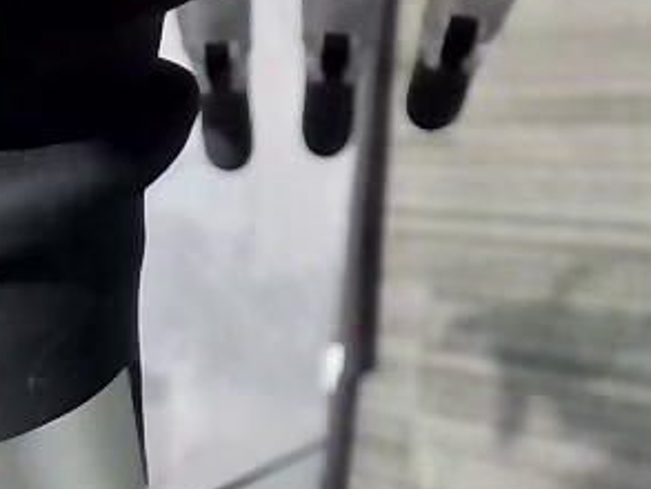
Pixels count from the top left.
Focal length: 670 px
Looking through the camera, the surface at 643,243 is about 22.6 inches away.
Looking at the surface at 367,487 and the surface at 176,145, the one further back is the surface at 367,487.
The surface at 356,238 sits 26.9 inches from the camera.
